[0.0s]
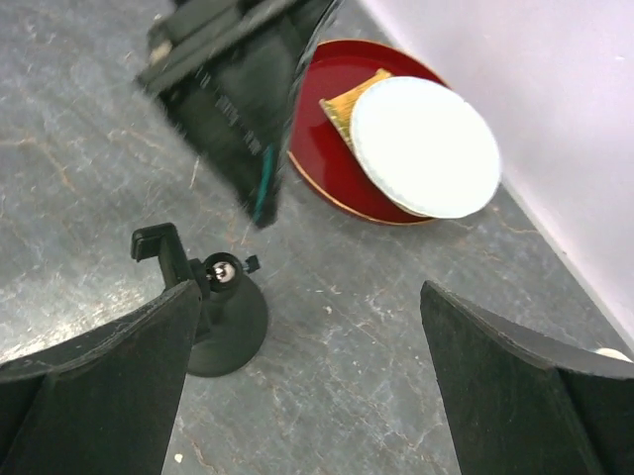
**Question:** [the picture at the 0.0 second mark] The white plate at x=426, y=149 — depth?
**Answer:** ~20.4 inches.

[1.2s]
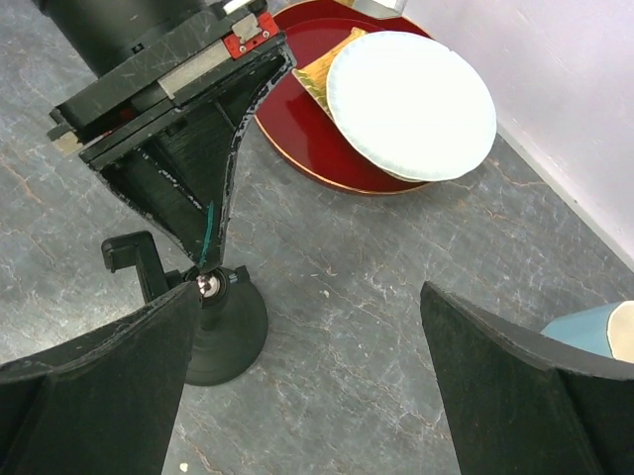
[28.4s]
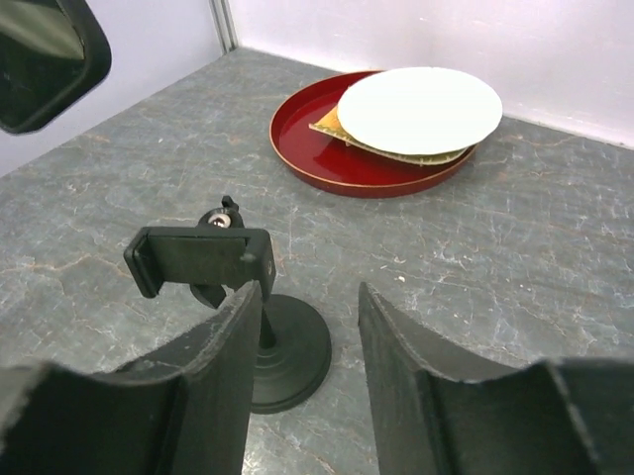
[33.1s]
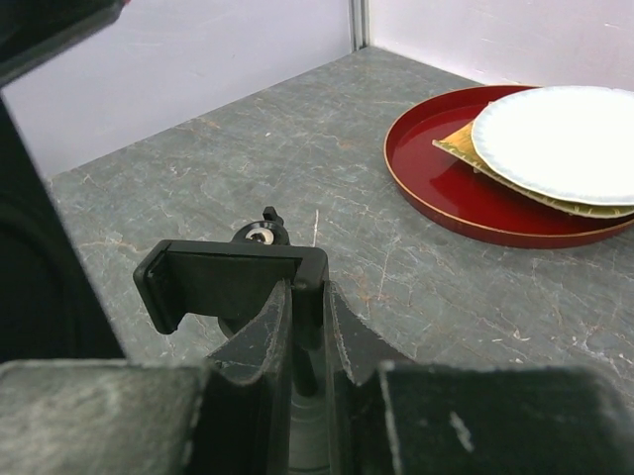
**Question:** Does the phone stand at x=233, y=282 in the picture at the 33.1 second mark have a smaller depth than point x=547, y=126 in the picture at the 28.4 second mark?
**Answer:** Yes.

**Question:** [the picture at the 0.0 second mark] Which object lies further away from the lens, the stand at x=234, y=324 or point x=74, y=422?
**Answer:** The stand at x=234, y=324.

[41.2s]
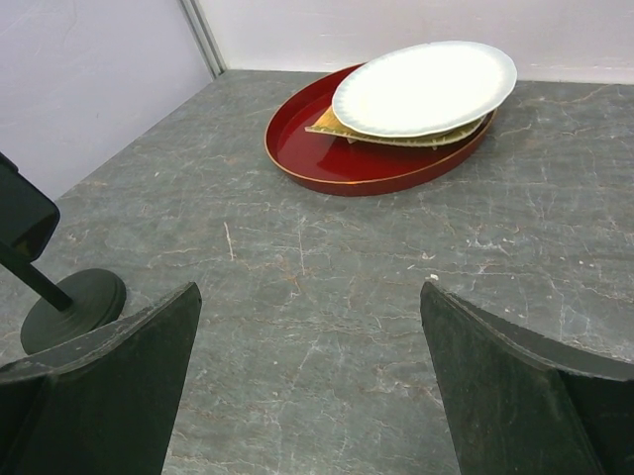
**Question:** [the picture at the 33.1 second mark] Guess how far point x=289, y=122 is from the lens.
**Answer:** ~24.0 inches.

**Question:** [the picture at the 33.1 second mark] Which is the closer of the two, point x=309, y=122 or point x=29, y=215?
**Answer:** Point x=29, y=215.

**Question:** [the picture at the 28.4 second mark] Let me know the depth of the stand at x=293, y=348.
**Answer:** ~13.5 inches.

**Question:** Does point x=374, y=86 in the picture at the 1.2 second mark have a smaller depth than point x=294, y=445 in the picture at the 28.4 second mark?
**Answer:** No.

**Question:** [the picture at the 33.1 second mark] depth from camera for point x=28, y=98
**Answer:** ~22.9 inches.

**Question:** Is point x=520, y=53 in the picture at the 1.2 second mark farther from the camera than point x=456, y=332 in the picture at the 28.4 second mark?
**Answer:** Yes.

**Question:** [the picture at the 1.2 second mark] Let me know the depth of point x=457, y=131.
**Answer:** ~18.2 inches.

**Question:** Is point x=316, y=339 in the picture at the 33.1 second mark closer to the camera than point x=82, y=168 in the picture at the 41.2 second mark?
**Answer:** Yes.

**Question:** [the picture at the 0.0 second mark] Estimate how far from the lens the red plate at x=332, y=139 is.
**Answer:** ~20.6 inches.

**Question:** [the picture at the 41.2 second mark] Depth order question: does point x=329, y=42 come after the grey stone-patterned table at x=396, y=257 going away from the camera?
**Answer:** Yes.

